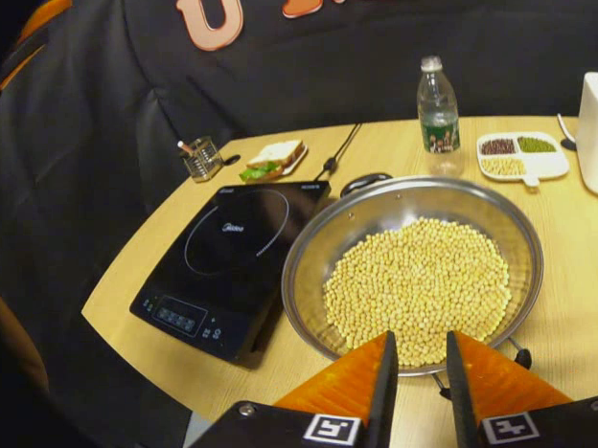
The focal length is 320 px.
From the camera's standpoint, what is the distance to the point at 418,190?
0.344 meters

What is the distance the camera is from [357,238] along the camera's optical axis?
14.69 inches

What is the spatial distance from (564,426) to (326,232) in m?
0.326

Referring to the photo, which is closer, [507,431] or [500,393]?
[507,431]

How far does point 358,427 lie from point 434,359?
193 millimetres

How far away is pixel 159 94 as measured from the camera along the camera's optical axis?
104.5 cm

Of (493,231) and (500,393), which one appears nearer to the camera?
(500,393)

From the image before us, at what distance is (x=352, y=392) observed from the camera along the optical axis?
0.091m

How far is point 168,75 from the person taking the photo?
971mm

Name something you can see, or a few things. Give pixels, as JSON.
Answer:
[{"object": "pot", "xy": [417, 274]}]

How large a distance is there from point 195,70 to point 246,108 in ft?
0.848

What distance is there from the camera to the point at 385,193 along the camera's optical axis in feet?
1.176

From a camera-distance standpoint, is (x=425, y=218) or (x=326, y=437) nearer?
(x=326, y=437)

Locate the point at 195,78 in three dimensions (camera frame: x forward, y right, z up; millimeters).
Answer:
(962, -406, 550)

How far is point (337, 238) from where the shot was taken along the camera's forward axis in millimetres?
368

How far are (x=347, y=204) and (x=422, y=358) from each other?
0.697ft

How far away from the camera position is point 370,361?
0.113 metres

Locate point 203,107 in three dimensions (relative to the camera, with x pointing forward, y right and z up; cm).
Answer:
(105.1, -37.9, 46.1)
